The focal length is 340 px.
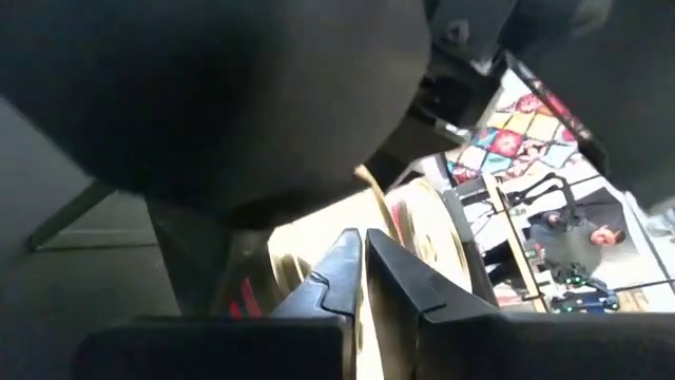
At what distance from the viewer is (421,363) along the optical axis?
60 mm

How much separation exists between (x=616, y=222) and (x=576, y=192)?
0.41 metres

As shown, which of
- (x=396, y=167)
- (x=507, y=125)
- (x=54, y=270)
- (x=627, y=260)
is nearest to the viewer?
(x=396, y=167)

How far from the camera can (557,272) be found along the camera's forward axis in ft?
9.39

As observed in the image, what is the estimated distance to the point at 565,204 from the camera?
10.184ft

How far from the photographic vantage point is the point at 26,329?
0.616 ft

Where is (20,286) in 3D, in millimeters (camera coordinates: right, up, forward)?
(-180, -54, 192)

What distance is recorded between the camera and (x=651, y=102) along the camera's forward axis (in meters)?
0.07

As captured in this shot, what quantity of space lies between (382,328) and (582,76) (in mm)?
74

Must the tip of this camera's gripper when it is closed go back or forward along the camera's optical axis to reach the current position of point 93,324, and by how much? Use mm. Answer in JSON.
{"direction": "forward", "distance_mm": 104}

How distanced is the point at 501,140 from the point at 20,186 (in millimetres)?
3920

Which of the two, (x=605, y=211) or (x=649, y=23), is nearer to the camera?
(x=649, y=23)

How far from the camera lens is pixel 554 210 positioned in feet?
10.33

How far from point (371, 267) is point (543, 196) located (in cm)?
367.3

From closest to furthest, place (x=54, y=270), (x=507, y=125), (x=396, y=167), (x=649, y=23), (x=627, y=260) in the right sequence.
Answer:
1. (x=649, y=23)
2. (x=396, y=167)
3. (x=54, y=270)
4. (x=627, y=260)
5. (x=507, y=125)

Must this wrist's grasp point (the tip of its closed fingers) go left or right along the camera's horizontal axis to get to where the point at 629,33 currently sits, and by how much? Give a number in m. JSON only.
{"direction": "right", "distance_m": 0.048}

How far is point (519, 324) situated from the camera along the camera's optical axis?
0.04 meters

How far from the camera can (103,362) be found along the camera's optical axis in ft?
0.11

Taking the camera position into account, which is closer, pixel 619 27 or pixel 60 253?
pixel 619 27

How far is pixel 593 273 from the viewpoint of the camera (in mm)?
2912

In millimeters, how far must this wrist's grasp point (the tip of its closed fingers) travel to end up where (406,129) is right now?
67

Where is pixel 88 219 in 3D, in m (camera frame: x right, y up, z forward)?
(-0.174, -0.020, 0.236)

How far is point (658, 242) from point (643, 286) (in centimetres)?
38.6

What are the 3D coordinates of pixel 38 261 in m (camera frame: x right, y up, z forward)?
(-0.179, -0.042, 0.203)

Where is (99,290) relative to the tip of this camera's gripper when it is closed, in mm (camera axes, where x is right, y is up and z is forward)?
(-167, -47, 114)

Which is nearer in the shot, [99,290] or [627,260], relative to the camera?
[99,290]

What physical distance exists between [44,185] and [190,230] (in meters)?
0.21
